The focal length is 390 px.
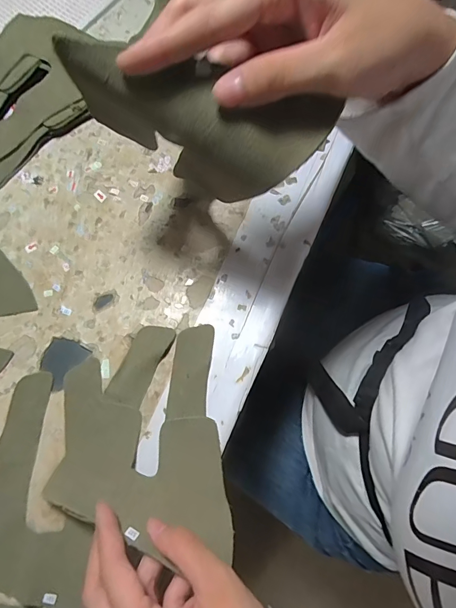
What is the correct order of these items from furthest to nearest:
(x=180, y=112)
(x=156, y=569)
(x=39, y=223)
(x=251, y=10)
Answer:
(x=39, y=223) > (x=156, y=569) > (x=180, y=112) > (x=251, y=10)

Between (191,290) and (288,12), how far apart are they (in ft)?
0.674

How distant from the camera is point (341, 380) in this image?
1.274 ft

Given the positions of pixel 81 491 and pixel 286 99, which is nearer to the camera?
pixel 286 99

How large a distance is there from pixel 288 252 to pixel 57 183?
0.715 ft

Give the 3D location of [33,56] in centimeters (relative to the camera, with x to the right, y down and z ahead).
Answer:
(-18.1, -23.1, 36.3)

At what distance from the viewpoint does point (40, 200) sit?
352mm

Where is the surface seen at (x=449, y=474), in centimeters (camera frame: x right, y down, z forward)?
(10.9, 8.4, 19.5)

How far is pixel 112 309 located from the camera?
32.6 cm

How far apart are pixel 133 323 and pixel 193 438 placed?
103 millimetres

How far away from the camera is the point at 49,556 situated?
277 millimetres

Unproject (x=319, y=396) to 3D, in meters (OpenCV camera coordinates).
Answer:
(0.095, 0.095, 0.408)

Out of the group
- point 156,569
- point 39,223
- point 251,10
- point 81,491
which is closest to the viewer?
point 251,10

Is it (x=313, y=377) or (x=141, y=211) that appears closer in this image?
(x=141, y=211)

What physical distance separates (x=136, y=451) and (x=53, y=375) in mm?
90

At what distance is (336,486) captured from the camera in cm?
38.9

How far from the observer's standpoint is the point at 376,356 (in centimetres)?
37.6

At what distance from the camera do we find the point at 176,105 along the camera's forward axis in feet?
0.628

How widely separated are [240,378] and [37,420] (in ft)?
0.525

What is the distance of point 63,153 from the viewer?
0.364m

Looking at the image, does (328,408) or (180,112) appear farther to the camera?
(328,408)

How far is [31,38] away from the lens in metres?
0.368

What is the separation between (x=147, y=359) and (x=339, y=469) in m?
0.216
